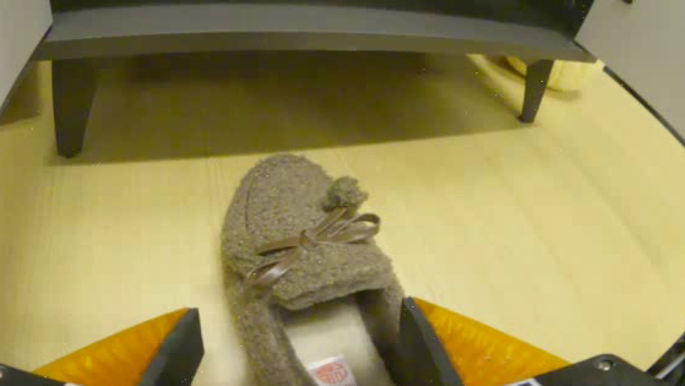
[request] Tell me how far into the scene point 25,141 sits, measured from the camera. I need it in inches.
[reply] 9.6
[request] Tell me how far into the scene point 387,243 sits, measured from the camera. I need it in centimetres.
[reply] 26.6
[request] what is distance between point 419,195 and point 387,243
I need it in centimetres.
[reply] 5.7
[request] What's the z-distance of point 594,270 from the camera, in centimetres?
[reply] 28.0
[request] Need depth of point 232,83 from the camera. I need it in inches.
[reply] 13.5
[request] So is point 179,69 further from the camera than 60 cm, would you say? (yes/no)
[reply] no
